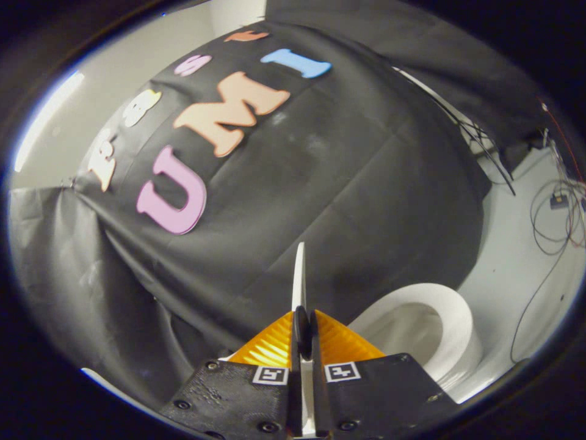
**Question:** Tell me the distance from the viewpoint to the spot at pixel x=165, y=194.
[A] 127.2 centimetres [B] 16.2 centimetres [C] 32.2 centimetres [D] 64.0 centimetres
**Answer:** D

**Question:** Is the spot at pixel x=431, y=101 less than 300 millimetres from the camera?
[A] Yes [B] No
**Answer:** B

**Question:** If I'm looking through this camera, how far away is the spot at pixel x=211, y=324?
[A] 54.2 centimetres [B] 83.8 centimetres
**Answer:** A

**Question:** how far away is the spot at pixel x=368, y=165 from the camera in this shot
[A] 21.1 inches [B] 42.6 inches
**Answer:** A

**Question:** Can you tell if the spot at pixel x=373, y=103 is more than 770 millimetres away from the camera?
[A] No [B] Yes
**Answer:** A

